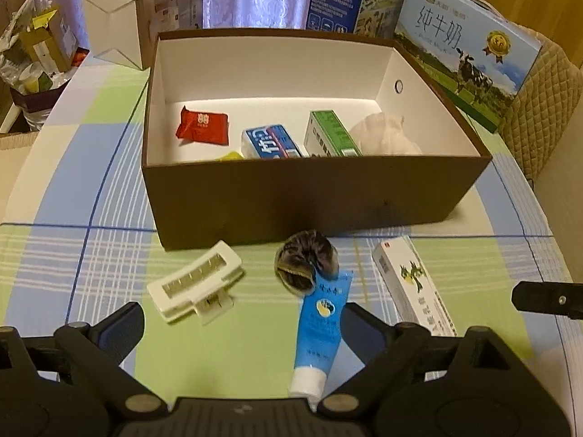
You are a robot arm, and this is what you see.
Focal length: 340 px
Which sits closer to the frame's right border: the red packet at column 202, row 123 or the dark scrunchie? The dark scrunchie.
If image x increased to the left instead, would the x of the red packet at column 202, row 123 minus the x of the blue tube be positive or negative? Positive.
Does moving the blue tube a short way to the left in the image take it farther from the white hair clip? No.
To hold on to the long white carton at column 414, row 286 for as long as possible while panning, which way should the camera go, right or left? Right.
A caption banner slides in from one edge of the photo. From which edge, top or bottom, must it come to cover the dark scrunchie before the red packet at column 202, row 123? Bottom.
